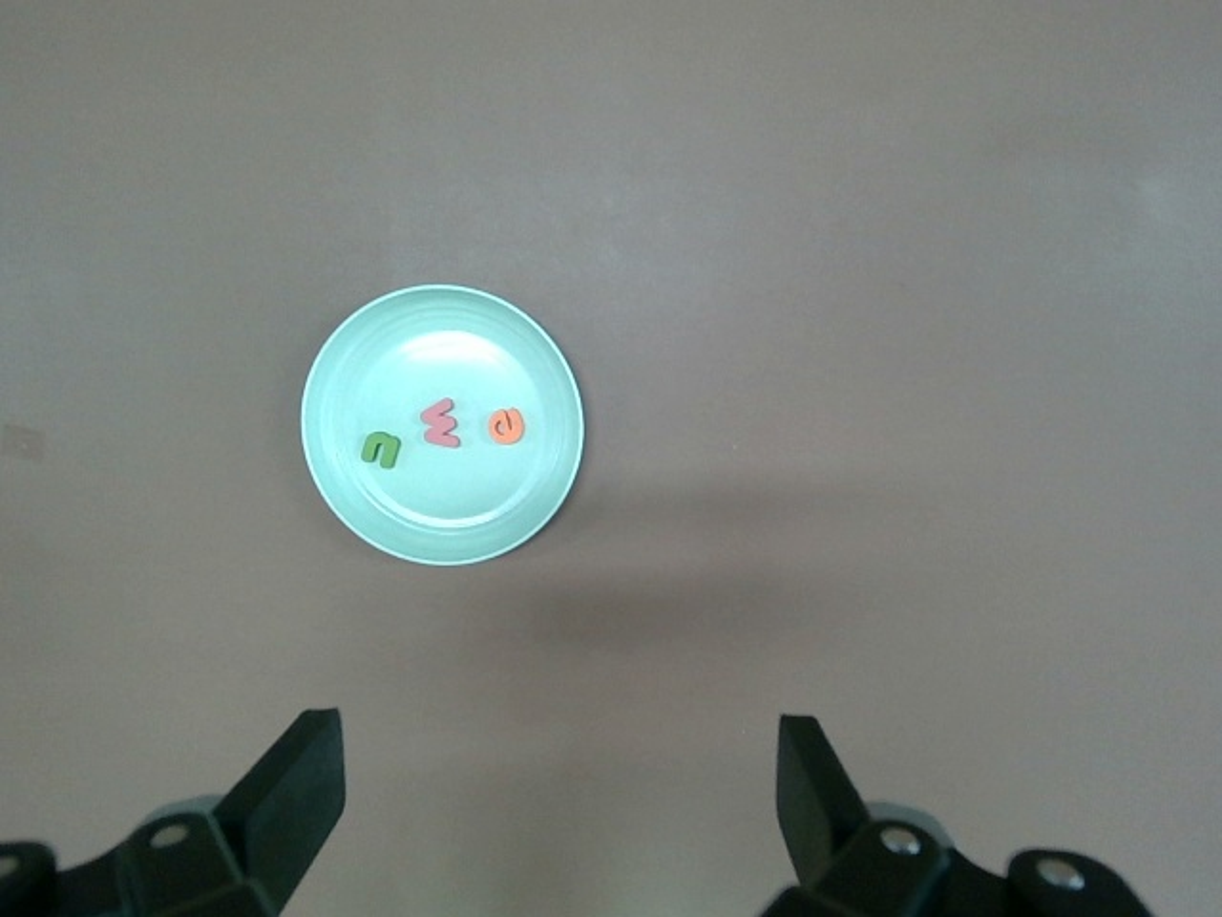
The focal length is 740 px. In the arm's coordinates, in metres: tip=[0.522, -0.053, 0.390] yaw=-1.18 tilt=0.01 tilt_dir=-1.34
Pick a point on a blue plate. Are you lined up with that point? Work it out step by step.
Blue plate: at (443, 428)
Spot straight below the gripper: (590, 479)
Offset right in the image: about -0.106 m
Offset up in the image: about 0.040 m
Image right, in the arm's axes = (cos(yaw), sin(yaw)) = (cos(-1.18), sin(-1.18)) = (0.381, -0.925)
Image up, in the arm's axes = (-sin(yaw), cos(yaw)) = (0.925, 0.381)
Move = offset right * image right + offset up * image up = -0.106 * (0.381, -0.925) + 0.040 * (0.925, 0.381) = (-0.003, 0.113) m
New position = tip + move = (0.522, -0.053) + (-0.003, 0.113) = (0.519, 0.060) m
Distance to move = sqrt((-0.003)^2 + 0.113^2) = 0.113 m
Lined up (within 0.02 m)? 0.113 >= 0.02, so no
